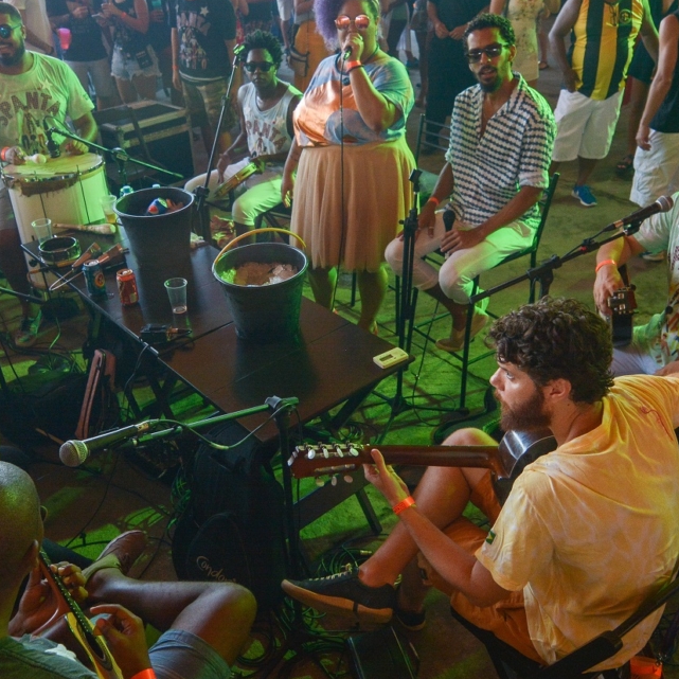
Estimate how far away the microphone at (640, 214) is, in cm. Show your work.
Edges: (607, 230), (669, 196)
Real size parallel to the image plane ~ 28.1 cm
Size in pixels = sqrt((669 - 607)**2 + (230 - 196)**2) = 71 px
Focal length ~ 700 px
Distance = focal length * real size / size in pixels = 700 * 28.1 / 71 = 277.0 cm
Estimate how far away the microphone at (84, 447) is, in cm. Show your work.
Edges: (63, 463), (148, 421)
Real size parallel to the image plane ~ 23.7 cm
Size in pixels = sqrt((148 - 63)**2 + (463 - 421)**2) = 95 px
Distance = focal length * real size / size in pixels = 700 * 23.7 / 95 = 174.6 cm
